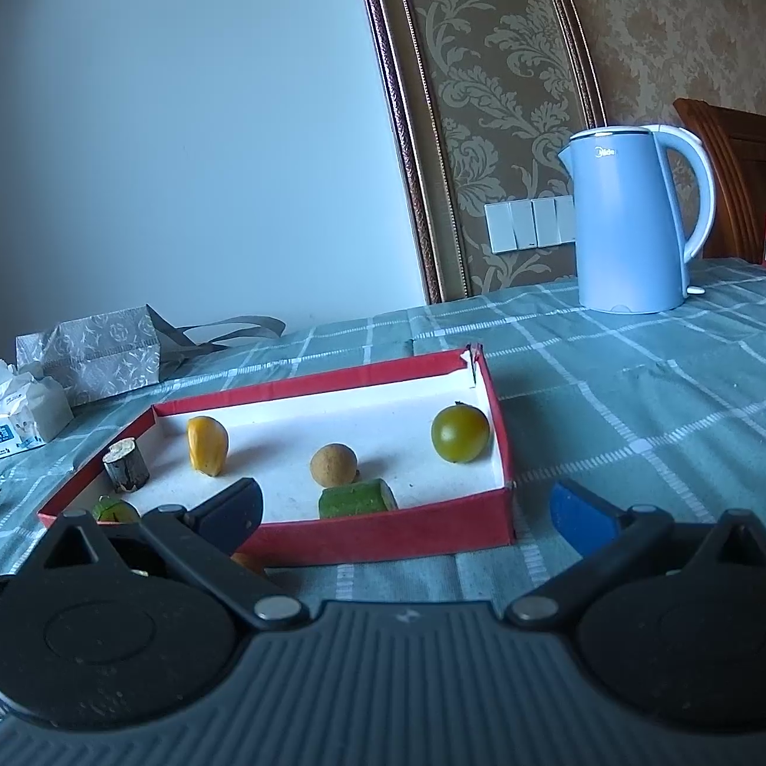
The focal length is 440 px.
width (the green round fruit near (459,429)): 1.4 inches
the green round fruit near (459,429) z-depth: 10.0 inches
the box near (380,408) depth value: 14.0 inches
